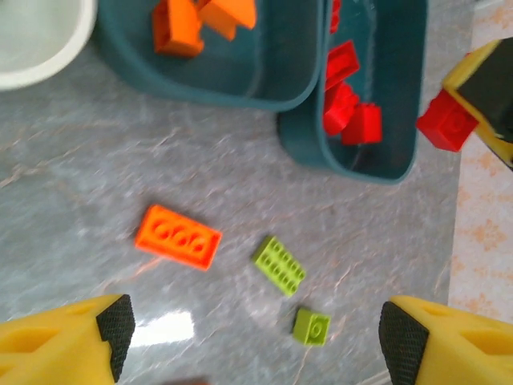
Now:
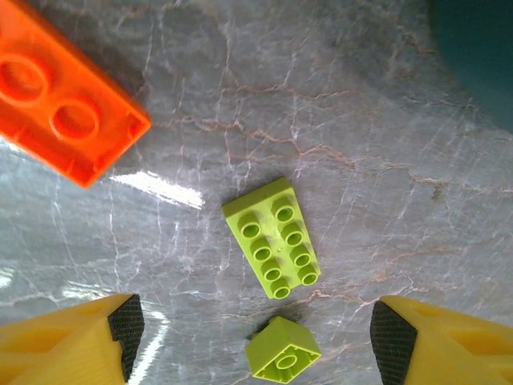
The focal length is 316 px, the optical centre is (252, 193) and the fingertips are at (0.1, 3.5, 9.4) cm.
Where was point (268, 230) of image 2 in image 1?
[273, 259]
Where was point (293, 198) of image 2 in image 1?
[277, 240]
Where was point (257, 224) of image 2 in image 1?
[269, 257]
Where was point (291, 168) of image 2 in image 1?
[269, 229]
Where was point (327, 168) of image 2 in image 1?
[282, 223]
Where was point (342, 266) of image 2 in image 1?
[313, 266]
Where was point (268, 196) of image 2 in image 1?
[267, 244]
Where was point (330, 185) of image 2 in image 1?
[287, 229]
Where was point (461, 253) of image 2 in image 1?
[364, 233]
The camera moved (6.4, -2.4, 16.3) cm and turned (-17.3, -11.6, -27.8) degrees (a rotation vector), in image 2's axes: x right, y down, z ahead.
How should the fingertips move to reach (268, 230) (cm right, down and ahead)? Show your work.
In image 1: (273, 259)
Lens distortion: small
Without the rotation = (273, 259) rotated by (17.3, 11.6, 27.8) degrees = (325, 184)
Shift in x = 325 - 268 = 57 px
Pixels from centre = 325 - 252 = 73 px
Depth = (focal length * move right - pixels from centre * move ahead) / shift = (316 * 6.4 - 73 * 16.3) / 57 = (2022.4 - 1189.9) / 57 = 832.5 / 57 = 14.6 cm
Right of the camera = (x - centre x) * depth / focal length = (268 - 252) * 14.6 / 316 = 0.7 cm
Down from the camera = (y - centre y) * depth / focal length = (230 - 193) * 14.6 / 316 = 1.7 cm
Offset = (right, down, depth) - fingertips = (0.7, 1.7, 14.6) - (0.1, 3.5, 9.4) = (0.6, -1.8, 5.2) cm
Is that point where the fingertips would close? no
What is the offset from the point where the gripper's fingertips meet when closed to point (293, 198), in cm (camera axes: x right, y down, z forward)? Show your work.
In image 1: (277, 240)
Lens distortion: small
Without the rotation = (277, 240) rotated by (17.3, 11.6, 27.8) degrees = (338, 170)
Shift in x = 338 - 293 = 45 px
Pixels from centre = 338 - 252 = 86 px
Depth = (focal length * move right - pixels from centre * move ahead) / shift = (316 * 6.4 - 86 * 16.3) / 45 = (2022.4 - 1401.8) / 45 = 620.6 / 45 = 13.8 cm
Right of the camera = (x - centre x) * depth / focal length = (293 - 252) * 13.8 / 316 = 1.8 cm
Down from the camera = (y - centre y) * depth / focal length = (198 - 193) * 13.8 / 316 = 0.2 cm
Offset = (right, down, depth) - fingertips = (1.8, 0.2, 13.8) - (0.1, 3.5, 9.4) = (1.7, -3.3, 4.4) cm
Is that point where the fingertips would close? no
